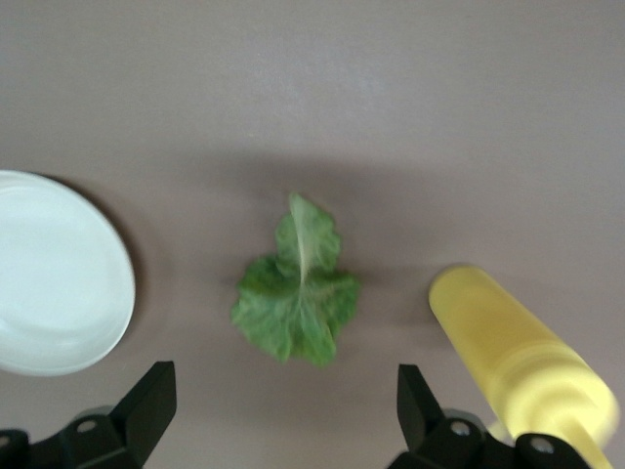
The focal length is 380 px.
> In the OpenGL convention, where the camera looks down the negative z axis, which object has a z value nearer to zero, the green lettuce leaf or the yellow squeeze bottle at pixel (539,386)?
the yellow squeeze bottle
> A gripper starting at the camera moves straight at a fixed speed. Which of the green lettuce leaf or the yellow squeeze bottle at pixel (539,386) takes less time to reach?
the yellow squeeze bottle
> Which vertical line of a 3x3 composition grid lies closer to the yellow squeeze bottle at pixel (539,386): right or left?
right
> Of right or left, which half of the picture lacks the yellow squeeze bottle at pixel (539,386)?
left
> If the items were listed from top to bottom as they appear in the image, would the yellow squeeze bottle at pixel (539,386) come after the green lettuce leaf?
yes
